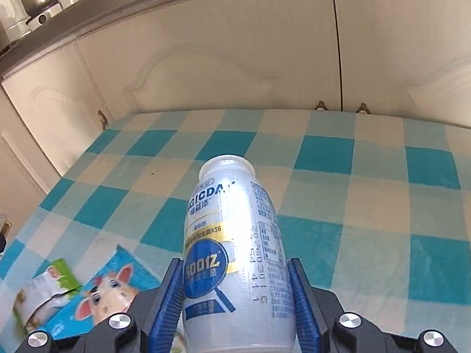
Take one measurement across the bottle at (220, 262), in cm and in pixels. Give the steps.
True span ≈ 3.7 cm
Opposite edges: (183, 266), (284, 257)
Span in the image = sqrt((284 - 183)^2 + (266 - 257)^2) = 101 px
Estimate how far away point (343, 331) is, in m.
0.07
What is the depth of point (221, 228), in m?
0.10
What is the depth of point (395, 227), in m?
0.20
